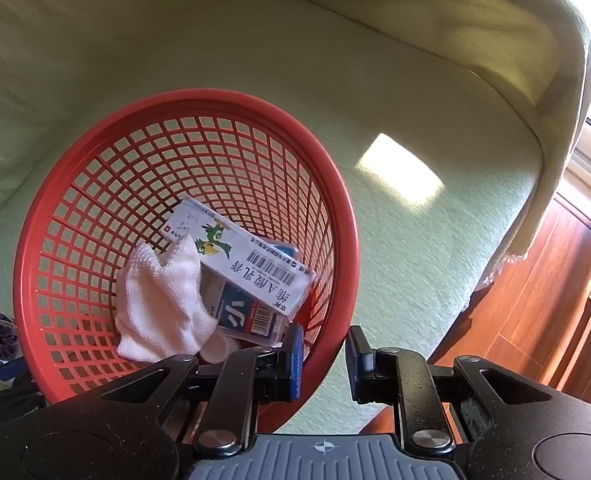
[INFO] further back: the spot at pixel (362, 280) or the white cloth: The spot at pixel (362, 280).
[INFO] nearest to cam (the spot at pixel (92, 414)|the spot at pixel (36, 281)): The spot at pixel (92, 414).
